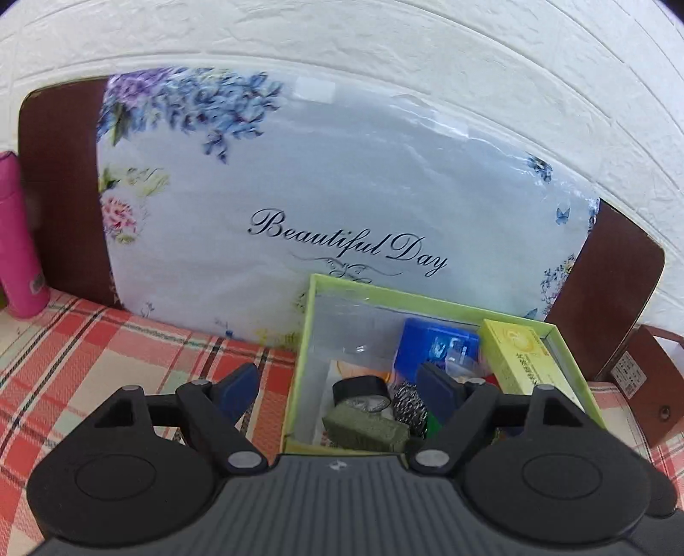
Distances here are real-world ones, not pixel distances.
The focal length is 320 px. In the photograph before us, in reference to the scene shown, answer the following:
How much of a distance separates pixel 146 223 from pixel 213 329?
5.23 inches

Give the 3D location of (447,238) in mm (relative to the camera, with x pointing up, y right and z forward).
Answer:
(43, 94, 258)

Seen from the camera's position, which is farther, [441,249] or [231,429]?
[441,249]

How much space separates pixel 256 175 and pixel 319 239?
0.07 m

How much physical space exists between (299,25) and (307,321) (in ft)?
0.76

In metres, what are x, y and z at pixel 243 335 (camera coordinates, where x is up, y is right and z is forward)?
(-0.048, -0.098, 0.322)

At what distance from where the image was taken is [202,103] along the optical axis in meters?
0.20

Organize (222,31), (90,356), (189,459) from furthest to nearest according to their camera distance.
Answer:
(90,356)
(222,31)
(189,459)

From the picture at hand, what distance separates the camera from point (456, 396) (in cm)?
10.2

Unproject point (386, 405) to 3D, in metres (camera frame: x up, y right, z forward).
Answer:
(-0.095, 0.040, 0.248)

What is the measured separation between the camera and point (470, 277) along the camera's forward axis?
0.914 feet

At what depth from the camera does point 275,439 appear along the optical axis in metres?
0.23

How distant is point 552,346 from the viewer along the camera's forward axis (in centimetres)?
29.2

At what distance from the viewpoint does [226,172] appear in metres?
0.23

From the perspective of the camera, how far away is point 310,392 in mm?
257

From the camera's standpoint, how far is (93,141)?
201mm

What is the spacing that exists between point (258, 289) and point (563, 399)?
0.26 m

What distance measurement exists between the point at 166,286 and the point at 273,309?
114 millimetres

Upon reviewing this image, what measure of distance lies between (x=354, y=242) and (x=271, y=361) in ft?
0.46

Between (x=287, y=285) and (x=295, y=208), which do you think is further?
(x=287, y=285)

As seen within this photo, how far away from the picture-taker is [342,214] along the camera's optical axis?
0.25 m

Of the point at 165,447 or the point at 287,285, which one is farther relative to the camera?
the point at 287,285

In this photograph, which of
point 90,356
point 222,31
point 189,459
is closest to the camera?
point 189,459
